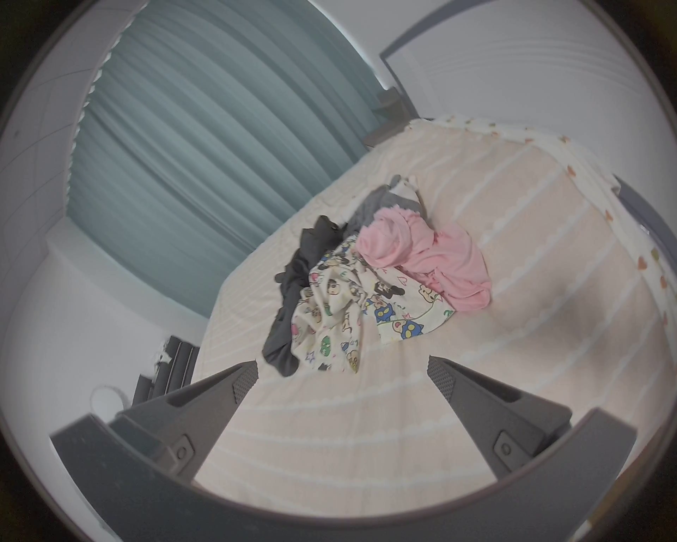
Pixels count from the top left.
Between the point at [197, 278] and the point at [195, 192], the nearer to the camera turns out to be the point at [195, 192].
The camera sees the point at [183, 218] at a depth of 4.4 feet.
When the point at [405, 120] and the point at [317, 157] are compared by camera distance, the farther is the point at [317, 157].
The depth of the point at [231, 295] is 3.7 feet.
The range from the camera to the point at [389, 189] is 1.4 feet.
In the real scene, the point at [405, 120] and the point at [183, 218] are separated by 6.5 feet, point to point.
The estimated distance from the point at [389, 189] to the point at [317, 157] is 3.5 feet.
